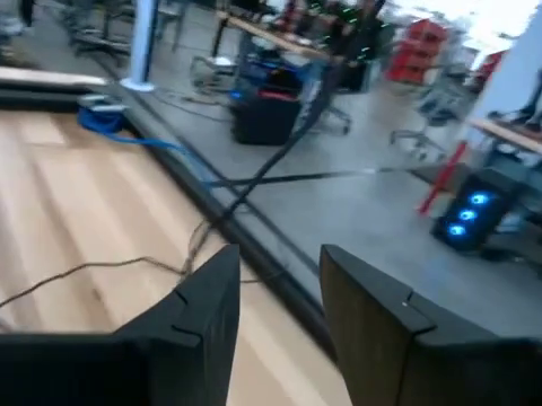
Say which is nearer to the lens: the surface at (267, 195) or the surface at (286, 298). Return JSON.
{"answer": "surface at (286, 298)"}
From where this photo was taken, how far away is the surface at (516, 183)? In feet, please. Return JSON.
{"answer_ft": 8.0}
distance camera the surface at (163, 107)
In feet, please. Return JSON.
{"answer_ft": 9.5}
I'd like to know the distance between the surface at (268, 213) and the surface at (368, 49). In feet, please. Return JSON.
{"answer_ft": 7.0}
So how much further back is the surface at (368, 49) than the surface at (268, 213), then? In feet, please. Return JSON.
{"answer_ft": 4.2}
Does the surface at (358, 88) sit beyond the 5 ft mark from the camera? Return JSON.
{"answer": true}
